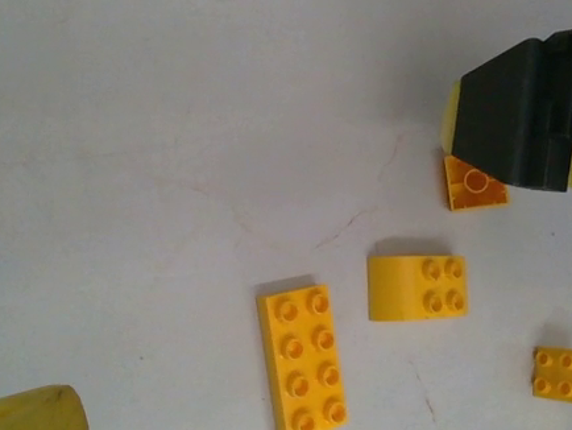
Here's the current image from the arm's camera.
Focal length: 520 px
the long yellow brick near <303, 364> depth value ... 8.8 inches
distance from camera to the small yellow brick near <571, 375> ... 11.7 inches
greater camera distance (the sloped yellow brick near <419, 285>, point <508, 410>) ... Point <508, 410>
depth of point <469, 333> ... 11.5 inches
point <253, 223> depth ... 9.1 inches
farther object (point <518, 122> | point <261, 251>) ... Point <261, 251>
